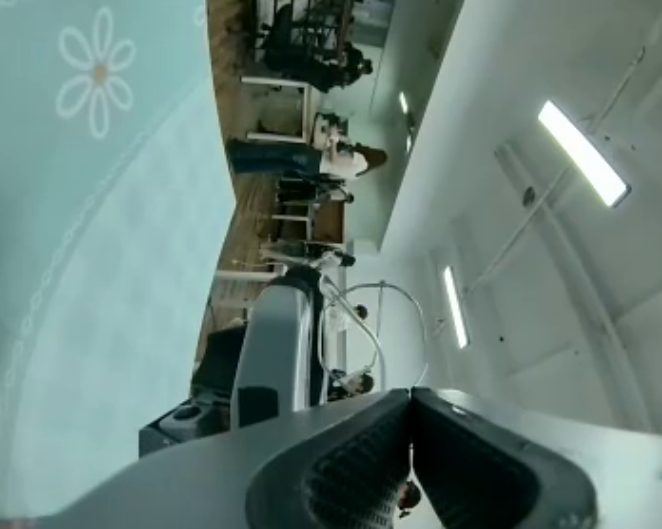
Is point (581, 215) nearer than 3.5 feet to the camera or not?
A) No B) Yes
A
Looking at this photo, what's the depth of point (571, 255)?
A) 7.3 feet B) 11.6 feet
A
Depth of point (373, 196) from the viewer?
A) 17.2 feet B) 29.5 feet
A
